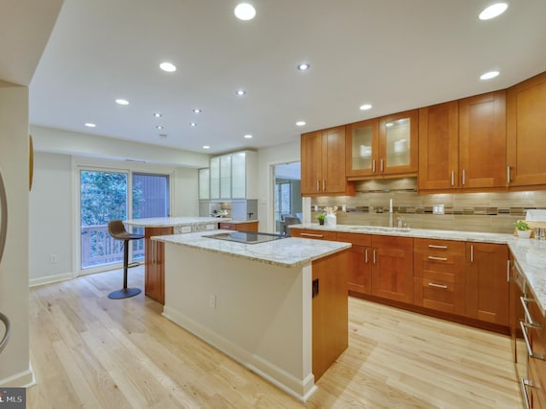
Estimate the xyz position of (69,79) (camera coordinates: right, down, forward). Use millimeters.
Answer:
(-1925, -1186, 2355)

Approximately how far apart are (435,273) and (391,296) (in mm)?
577

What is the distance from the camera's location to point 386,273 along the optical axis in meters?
3.16

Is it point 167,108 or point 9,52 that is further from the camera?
point 167,108

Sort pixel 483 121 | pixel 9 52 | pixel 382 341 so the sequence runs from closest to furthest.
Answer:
pixel 9 52, pixel 382 341, pixel 483 121

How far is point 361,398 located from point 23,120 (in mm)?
3007

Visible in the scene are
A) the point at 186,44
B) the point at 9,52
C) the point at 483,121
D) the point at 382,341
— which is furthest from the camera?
the point at 483,121

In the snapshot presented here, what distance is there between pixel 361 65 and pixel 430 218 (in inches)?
89.3

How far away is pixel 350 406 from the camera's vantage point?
1630 mm

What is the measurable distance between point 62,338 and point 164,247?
4.07 feet

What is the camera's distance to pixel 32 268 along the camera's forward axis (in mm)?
4017

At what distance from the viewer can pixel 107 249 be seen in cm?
508

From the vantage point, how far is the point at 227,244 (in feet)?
7.19

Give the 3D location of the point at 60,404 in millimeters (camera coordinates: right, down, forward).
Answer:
(-1388, 1305, 1621)

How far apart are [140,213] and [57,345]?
3569mm

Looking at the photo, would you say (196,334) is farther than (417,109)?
No

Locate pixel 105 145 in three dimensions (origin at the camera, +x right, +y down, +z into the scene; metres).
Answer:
(-2.95, -1.04, 4.39)

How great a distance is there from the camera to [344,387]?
180 cm

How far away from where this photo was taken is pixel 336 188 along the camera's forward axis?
3.97 metres

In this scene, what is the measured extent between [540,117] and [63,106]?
505 cm

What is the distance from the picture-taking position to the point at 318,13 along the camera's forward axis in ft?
5.21

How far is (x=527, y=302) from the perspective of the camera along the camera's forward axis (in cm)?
139

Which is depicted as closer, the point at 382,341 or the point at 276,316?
the point at 276,316
